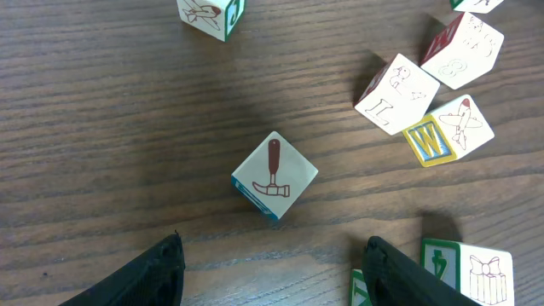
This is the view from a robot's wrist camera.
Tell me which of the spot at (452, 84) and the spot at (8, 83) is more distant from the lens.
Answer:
The spot at (452, 84)
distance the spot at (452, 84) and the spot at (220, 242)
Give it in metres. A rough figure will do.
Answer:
0.19 meters
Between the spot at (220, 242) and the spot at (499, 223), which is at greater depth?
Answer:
The spot at (499, 223)
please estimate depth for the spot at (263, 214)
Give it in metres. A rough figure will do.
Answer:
0.16 meters
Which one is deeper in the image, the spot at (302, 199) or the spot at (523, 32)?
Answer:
The spot at (523, 32)
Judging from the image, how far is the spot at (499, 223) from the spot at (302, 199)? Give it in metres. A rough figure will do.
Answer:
0.14 meters
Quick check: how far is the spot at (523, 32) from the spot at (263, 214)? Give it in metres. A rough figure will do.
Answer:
0.26 meters
